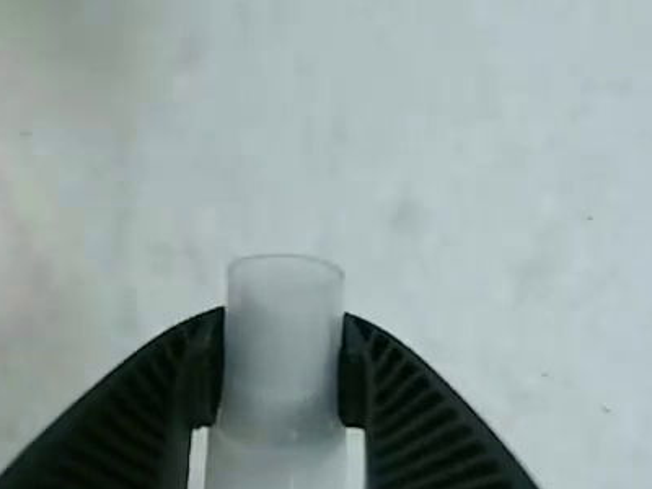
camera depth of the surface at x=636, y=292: 23.4 centimeters
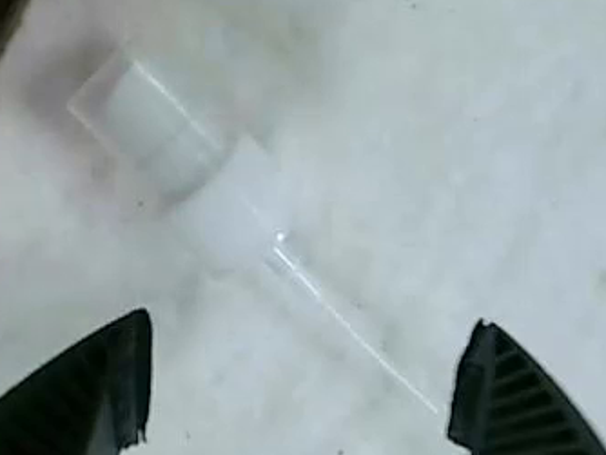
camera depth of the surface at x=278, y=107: 16.6 centimeters
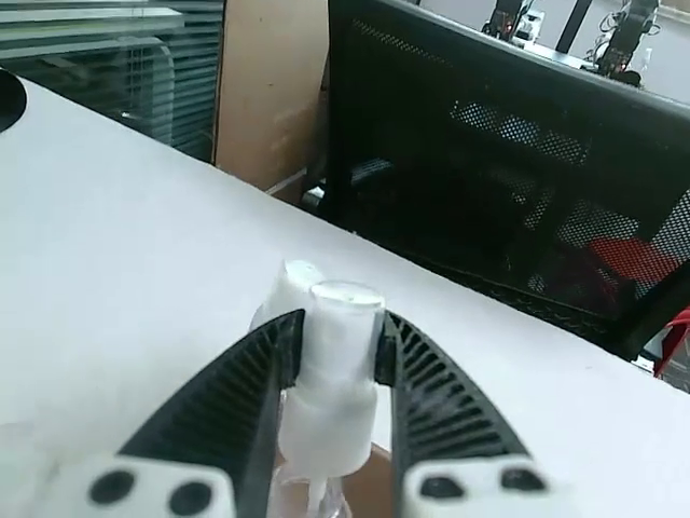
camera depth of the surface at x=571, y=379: 38.5 centimeters
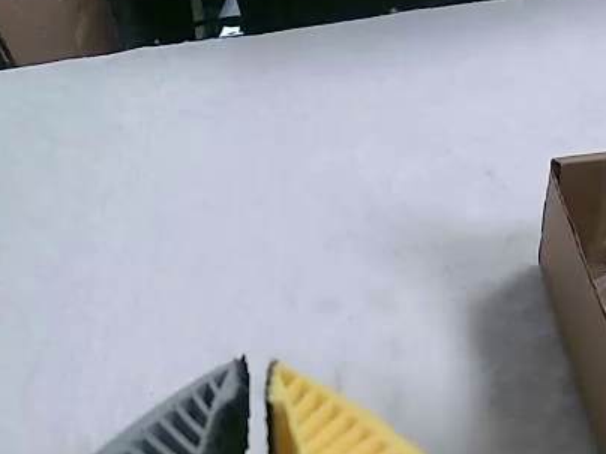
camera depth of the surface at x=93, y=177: 38.3 centimeters
